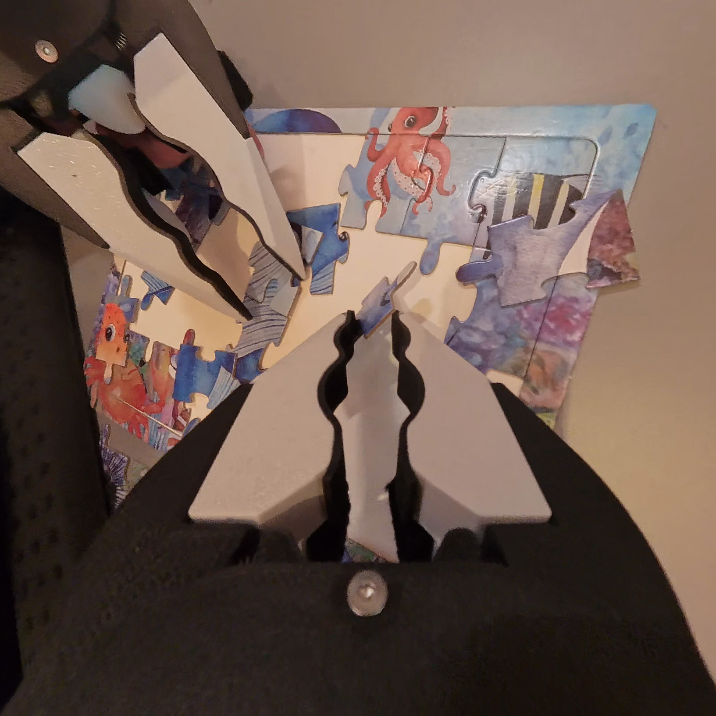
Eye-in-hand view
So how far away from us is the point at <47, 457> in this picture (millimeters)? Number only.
245
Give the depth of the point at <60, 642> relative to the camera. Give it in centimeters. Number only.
5.1
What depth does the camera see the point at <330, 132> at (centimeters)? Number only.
18.4
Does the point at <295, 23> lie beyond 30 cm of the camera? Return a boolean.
false
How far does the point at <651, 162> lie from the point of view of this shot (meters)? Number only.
0.120
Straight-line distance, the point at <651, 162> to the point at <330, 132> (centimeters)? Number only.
14.4
